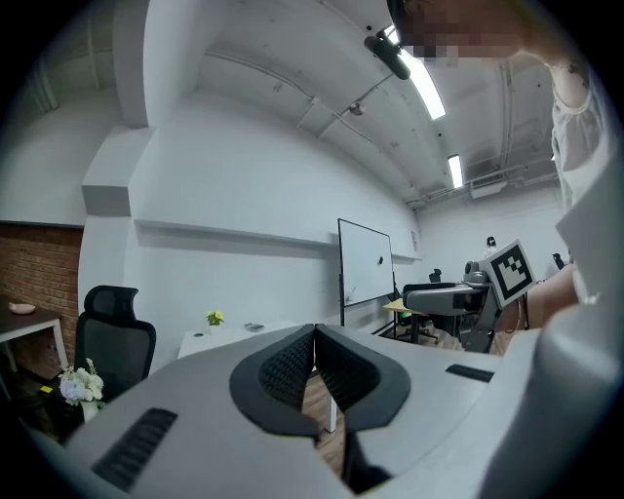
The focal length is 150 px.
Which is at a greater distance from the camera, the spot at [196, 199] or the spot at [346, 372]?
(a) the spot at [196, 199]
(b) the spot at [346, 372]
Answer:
a
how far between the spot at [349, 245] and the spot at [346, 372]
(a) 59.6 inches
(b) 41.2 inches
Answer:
a
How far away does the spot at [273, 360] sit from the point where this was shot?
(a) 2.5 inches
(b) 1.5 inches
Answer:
a
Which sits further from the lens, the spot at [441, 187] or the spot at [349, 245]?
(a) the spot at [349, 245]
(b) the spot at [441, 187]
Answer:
b
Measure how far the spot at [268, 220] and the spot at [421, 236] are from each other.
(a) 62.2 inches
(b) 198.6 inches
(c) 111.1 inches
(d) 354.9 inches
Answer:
b
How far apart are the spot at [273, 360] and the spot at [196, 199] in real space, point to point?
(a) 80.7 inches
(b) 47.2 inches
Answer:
b
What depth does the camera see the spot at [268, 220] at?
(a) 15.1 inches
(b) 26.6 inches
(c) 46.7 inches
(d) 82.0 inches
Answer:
c
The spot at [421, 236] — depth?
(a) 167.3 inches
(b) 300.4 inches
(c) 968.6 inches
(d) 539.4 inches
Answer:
a
